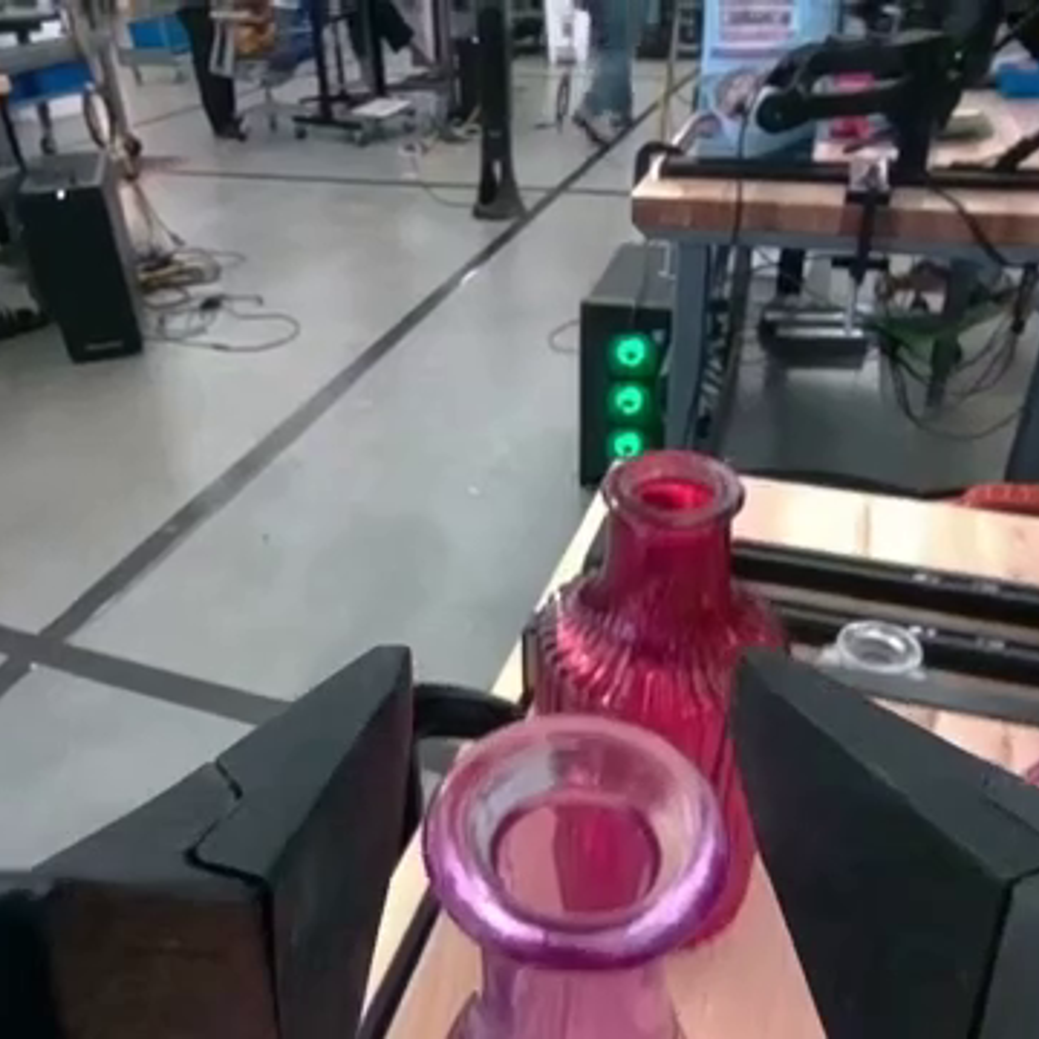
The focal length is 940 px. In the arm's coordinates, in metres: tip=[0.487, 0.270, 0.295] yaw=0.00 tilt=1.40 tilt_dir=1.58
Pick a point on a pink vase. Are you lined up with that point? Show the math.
Pink vase: pixel (572, 777)
Where the gripper would land if lowered straight down: (587, 731)
Offset right in the picture ≈ -0.002 m
Offset up in the picture ≈ -0.005 m
Picture right, in the arm's axes = (cos(yaw), sin(yaw)) = (cos(0.00), sin(0.00)) = (1.000, 0.000)
Picture up, in the arm's axes = (-sin(yaw), cos(yaw)) = (0.000, 1.000)
Move = offset right * picture right + offset up * picture up = -0.002 * (1.000, 0.000) + (-0.005) * (0.000, 1.000) = (-0.002, -0.005) m
Target = tip + move = (0.487, 0.270) + (-0.002, -0.005) = (0.485, 0.265) m
Length of the move = sqrt((-0.002)^2 + (-0.005)^2) = 0.005 m
Lined up (within 0.02 m)? 0.005 < 0.02, so yes
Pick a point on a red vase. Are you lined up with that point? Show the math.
Red vase: pixel (645, 630)
Where the gripper would land if lowered straight down: (587, 731)
Offset right in the picture ≈ 0.018 m
Offset up in the picture ≈ 0.079 m
Picture right, in the arm's axes = (cos(yaw), sin(yaw)) = (cos(0.00), sin(0.00)) = (1.000, 0.000)
Picture up, in the arm's axes = (-sin(yaw), cos(yaw)) = (0.000, 1.000)
Move = offset right * picture right + offset up * picture up = 0.018 * (1.000, 0.000) + 0.079 * (0.000, 1.000) = (0.018, 0.079) m
Target = tip + move = (0.487, 0.270) + (0.018, 0.079) = (0.505, 0.349) m
Length of the move = sqrt(0.018^2 + 0.079^2) = 0.081 m
Lined up (within 0.02 m)? 0.081 >= 0.02, so no
